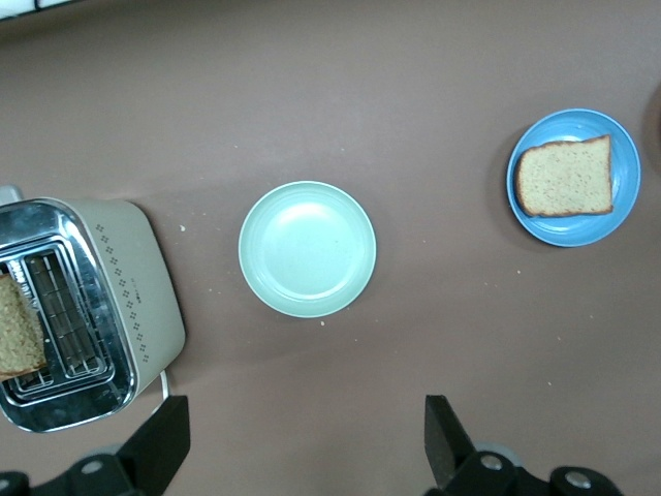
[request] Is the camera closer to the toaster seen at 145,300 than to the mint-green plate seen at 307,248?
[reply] yes
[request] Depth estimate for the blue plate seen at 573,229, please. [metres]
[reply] roughly 0.603 metres
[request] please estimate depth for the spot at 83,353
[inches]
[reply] roughly 17.2 inches
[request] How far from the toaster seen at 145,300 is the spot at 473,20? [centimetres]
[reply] roughly 59.6 centimetres
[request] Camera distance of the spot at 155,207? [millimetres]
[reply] roughly 591 millimetres
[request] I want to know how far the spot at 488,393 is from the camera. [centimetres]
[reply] roughly 63.9 centimetres
